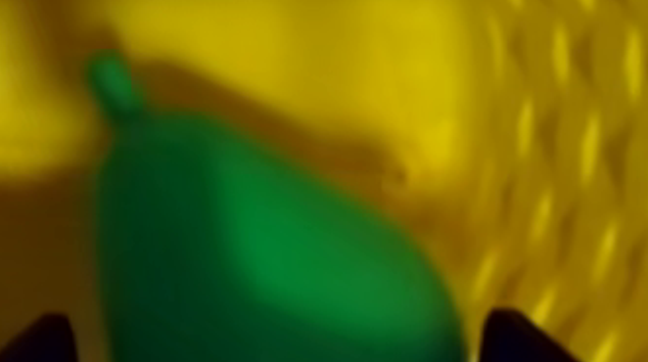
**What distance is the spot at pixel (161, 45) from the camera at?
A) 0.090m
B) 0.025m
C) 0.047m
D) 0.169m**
D

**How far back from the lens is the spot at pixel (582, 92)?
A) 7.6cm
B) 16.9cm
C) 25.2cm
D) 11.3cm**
B

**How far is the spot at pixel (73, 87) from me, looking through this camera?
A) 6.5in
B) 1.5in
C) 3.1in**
A

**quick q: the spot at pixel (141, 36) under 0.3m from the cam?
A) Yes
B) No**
A

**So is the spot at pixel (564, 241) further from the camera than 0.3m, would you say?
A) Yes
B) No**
B

